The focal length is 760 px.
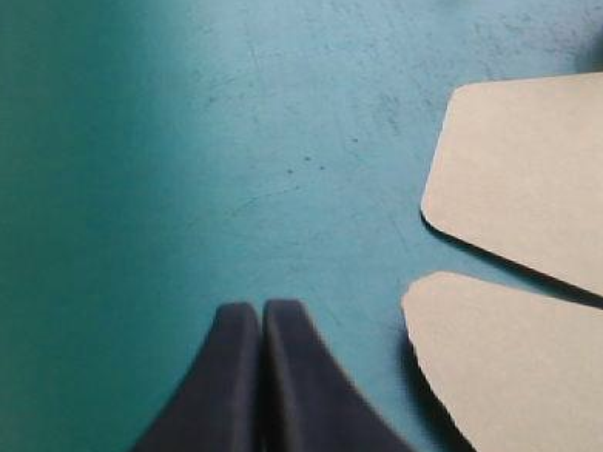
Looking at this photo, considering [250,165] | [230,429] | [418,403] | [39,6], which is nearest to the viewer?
[230,429]

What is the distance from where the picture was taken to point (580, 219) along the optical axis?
0.37 meters

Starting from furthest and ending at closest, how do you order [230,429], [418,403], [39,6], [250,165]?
[39,6] → [250,165] → [418,403] → [230,429]

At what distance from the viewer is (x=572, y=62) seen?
461mm

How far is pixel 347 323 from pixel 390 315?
0.02m

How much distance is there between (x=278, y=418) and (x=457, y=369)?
236 mm

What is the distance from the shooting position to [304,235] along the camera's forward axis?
367mm

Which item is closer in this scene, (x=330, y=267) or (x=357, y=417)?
(x=357, y=417)

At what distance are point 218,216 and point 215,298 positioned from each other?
0.167 ft

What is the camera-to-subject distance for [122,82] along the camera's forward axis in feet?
1.50

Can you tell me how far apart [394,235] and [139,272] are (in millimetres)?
121

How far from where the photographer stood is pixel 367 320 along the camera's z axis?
0.33m

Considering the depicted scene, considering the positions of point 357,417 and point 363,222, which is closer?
point 357,417

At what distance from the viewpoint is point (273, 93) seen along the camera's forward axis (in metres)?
0.45

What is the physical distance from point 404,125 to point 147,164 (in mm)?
143

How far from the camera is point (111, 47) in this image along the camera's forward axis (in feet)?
1.59

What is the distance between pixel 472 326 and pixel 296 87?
0.618 feet

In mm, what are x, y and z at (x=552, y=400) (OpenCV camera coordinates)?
(95, 65, 306)

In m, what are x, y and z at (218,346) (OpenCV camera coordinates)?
(-0.011, 0.016, 0.102)

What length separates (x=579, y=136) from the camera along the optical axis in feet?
1.35

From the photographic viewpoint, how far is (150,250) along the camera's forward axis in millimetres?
362

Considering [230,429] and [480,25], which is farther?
[480,25]

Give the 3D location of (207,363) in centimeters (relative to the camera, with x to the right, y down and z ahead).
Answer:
(-1.2, 1.7, 9.7)
